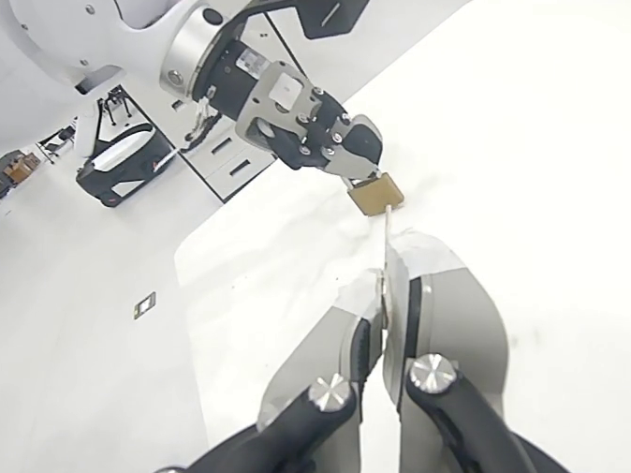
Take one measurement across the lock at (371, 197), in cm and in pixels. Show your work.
Actual size ~ 4.3 cm
Opposite edges: (355, 205), (397, 185)
Apparent size = sqrt((397 - 355)**2 + (205 - 185)**2) = 47 px
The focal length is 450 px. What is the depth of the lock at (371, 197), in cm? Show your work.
Depth = focal length * actual size / apparent size = 450 * 4.3 / 47 = 41.2 cm
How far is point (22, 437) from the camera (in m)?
2.14
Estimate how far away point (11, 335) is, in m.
2.97
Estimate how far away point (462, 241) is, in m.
0.36
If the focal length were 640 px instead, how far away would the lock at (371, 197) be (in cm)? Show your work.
Depth = focal length * actual size / apparent size = 640 * 4.3 / 47 = 58.6 cm
